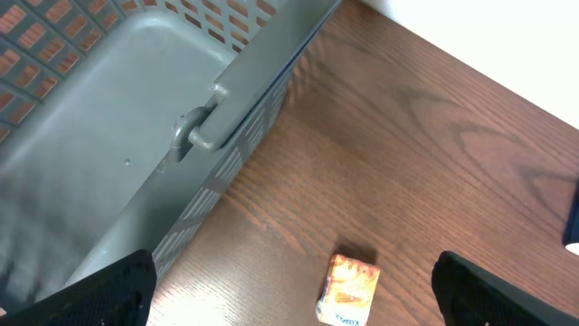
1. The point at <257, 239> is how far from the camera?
About 360 mm
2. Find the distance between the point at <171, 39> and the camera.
About 399 mm
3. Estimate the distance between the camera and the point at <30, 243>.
About 336 mm
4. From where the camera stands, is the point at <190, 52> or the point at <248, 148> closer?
The point at <248, 148>
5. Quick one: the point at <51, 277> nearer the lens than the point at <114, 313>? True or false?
False
